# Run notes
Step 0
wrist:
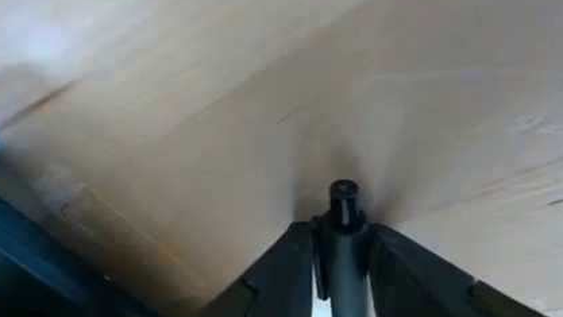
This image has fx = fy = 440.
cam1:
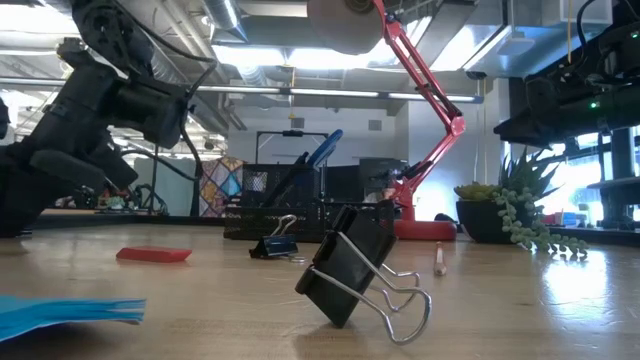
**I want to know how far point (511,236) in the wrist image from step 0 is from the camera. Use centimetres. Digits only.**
10.7

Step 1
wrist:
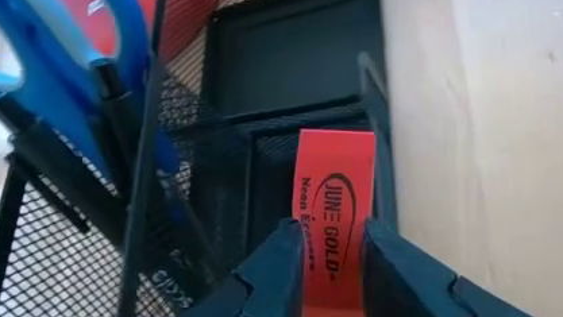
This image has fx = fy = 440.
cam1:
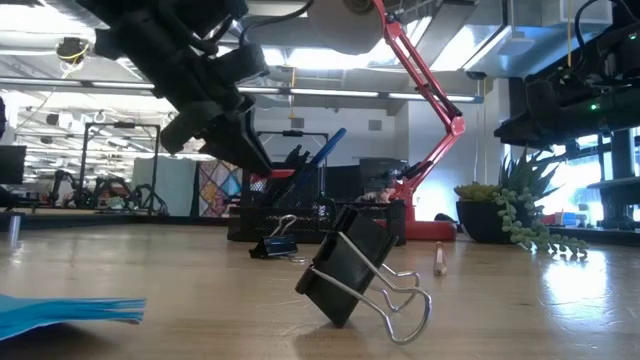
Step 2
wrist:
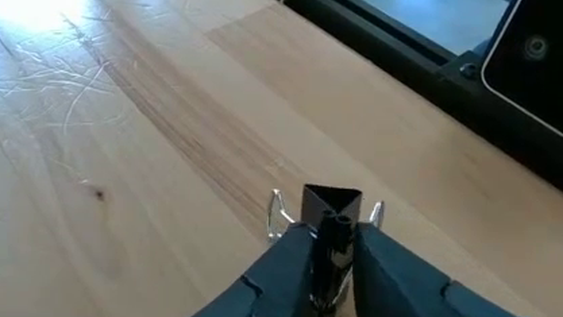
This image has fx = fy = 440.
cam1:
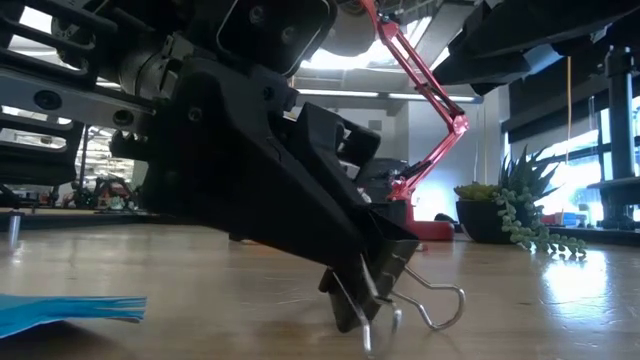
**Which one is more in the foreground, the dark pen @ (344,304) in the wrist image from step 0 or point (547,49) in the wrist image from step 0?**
point (547,49) in the wrist image from step 0

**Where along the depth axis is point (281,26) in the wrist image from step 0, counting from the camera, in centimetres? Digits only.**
8.6

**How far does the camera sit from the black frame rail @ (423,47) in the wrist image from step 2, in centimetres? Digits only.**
19.6

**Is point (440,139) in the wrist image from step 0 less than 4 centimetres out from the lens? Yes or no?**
no

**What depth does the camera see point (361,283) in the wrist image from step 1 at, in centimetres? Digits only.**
9.9

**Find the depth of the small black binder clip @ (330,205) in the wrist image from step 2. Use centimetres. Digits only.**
10.4

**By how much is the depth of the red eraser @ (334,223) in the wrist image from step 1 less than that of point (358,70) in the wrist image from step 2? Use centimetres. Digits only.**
8.5

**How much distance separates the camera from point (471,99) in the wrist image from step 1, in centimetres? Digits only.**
18.6

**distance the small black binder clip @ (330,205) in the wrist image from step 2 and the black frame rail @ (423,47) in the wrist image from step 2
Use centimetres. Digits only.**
12.2

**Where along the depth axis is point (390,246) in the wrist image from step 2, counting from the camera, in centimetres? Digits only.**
8.9

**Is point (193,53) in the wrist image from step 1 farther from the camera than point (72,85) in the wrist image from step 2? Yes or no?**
yes

